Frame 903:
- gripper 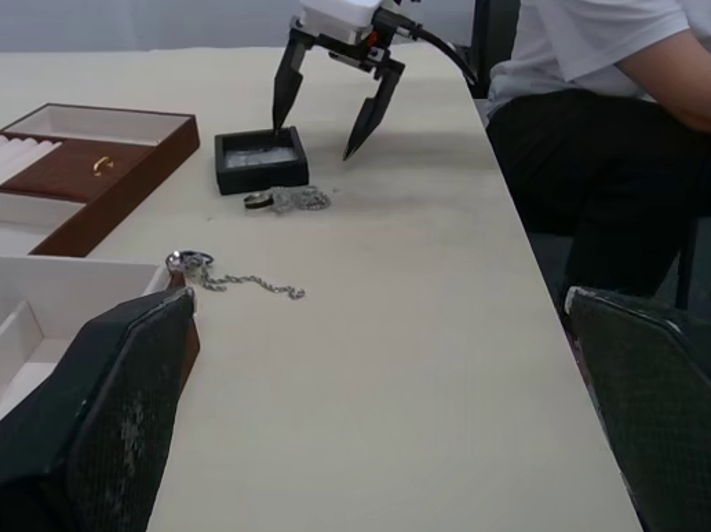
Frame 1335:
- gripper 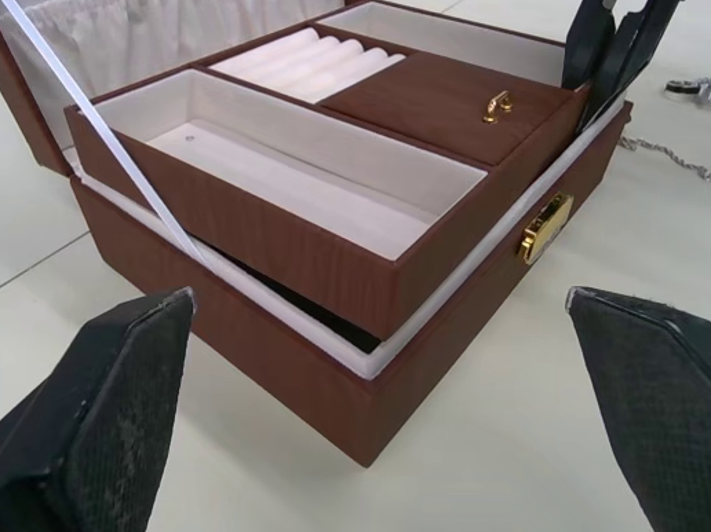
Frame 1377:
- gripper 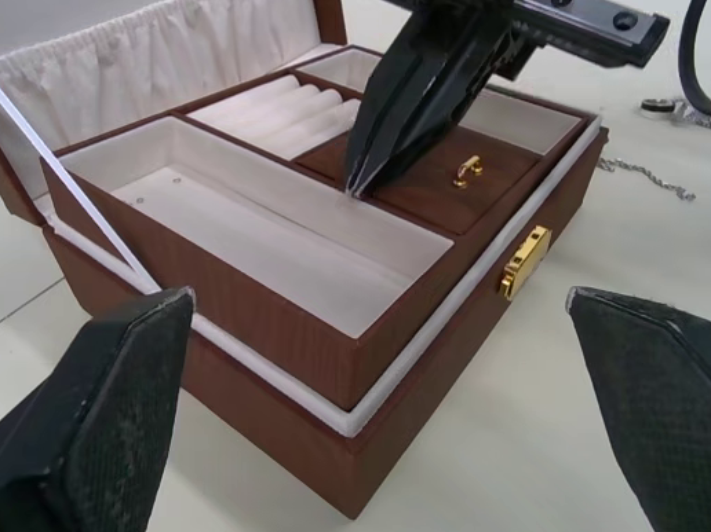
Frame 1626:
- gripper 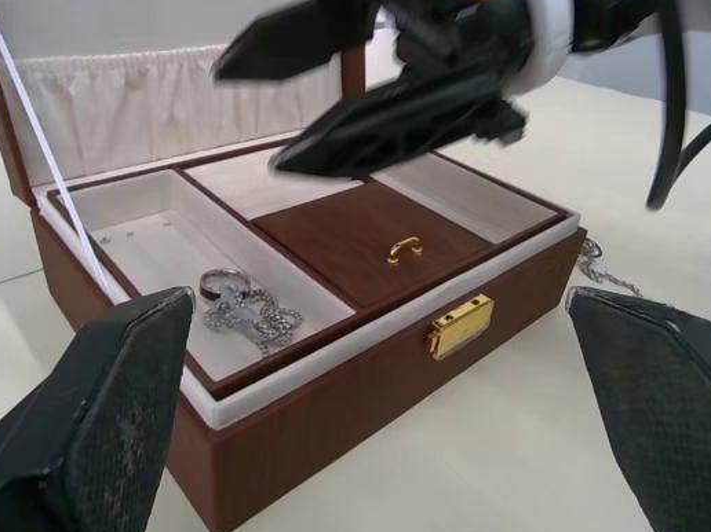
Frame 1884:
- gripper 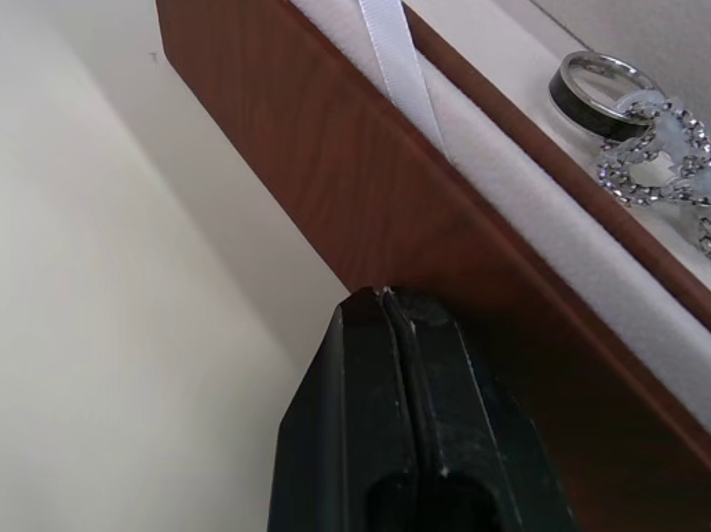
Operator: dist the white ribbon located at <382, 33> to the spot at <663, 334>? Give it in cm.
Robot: 5.5
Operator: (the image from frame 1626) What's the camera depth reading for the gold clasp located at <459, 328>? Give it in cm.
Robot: 22.1
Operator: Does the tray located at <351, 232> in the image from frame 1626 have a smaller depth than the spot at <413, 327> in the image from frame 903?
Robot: Yes.
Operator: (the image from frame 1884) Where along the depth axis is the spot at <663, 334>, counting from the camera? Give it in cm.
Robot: 6.8
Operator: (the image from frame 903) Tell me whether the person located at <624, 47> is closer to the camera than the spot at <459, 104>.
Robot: No.
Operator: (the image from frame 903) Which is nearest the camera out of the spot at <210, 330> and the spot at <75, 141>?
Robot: spot at <210, 330>
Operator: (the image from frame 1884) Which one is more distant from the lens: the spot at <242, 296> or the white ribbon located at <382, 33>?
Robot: spot at <242, 296>
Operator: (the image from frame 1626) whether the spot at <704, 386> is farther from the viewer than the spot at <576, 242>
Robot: No.
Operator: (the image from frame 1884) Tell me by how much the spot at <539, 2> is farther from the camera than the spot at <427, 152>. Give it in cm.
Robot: 8.9
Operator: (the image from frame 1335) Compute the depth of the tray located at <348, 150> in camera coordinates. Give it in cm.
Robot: 22.5
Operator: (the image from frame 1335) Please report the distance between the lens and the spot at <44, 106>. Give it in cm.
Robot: 23.0
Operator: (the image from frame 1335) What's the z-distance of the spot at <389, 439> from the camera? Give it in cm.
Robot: 19.8
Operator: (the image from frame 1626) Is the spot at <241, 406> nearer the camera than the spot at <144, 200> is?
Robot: Yes.
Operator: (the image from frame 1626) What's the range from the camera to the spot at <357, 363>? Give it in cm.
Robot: 18.9
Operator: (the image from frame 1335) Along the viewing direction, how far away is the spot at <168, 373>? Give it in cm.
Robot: 8.5
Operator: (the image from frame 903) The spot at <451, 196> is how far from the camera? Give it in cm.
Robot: 40.7
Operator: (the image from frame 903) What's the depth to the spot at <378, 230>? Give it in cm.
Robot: 37.6
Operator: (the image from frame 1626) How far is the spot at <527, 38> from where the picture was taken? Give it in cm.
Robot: 18.8
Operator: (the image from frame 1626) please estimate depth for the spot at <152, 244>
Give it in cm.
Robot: 27.0
